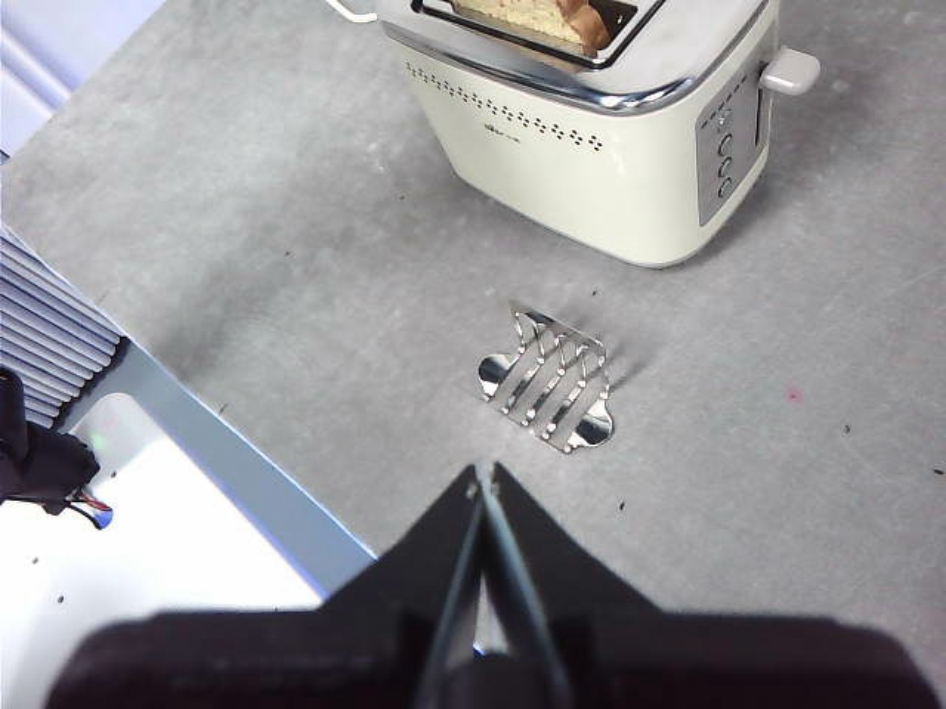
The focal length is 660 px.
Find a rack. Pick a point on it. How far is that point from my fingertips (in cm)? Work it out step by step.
Where the fingertips would meet: at (490, 512), depth ≈ 12.3 cm
Rack: at (550, 387), depth ≈ 48.9 cm
Ahead = object depth − fingertip depth = 48.9 − 12.3 = 36.6 cm
Right of the fingertips ≈ 4.7 cm
Down from the fingertips ≈ -0.3 cm
Total distance = √(ahead² + right² + down²) = √(36.6² + 4.7² + (-0.3)²) = 36.9 cm
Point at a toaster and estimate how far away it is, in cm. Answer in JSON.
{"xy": [591, 104], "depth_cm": 36.2}
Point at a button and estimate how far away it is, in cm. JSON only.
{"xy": [725, 145], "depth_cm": 40.8}
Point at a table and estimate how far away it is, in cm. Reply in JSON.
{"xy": [266, 266], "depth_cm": 62.7}
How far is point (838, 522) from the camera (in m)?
0.397
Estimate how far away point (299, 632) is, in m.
0.056
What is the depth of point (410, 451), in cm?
50.1
